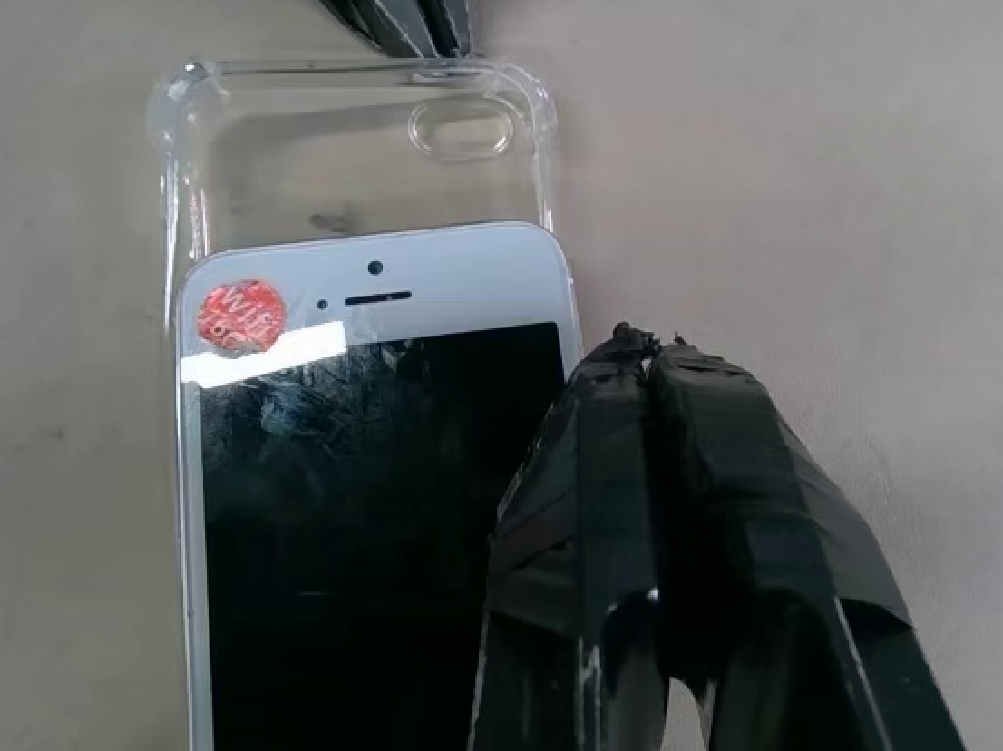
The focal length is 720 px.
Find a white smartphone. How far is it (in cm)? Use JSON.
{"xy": [369, 387], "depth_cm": 9.6}
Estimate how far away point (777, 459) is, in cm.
6.4
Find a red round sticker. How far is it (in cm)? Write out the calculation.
Position in the image: (243, 314)
Edges: (198, 316), (283, 316)
Apparent span = 283 − 198 = 85 px
True span ≈ 1.1 cm
Distance from the camera = focal length × true span / apparent span = 720 × 1.1 / 85 = 9.3 cm
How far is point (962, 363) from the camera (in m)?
0.110
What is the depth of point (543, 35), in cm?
11.2
